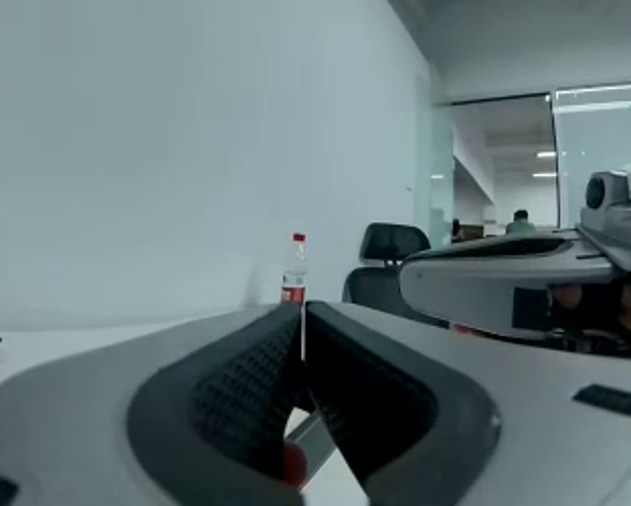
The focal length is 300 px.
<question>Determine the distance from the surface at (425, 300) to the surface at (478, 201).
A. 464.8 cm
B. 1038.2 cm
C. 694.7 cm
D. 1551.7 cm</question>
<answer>A</answer>
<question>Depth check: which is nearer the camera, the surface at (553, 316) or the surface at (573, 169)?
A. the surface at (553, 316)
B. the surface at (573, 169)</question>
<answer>A</answer>
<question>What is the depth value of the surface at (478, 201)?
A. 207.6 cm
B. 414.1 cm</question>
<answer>B</answer>
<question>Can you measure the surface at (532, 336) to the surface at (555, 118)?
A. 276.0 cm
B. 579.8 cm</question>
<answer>A</answer>
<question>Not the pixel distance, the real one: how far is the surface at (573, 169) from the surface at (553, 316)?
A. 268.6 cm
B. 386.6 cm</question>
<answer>A</answer>
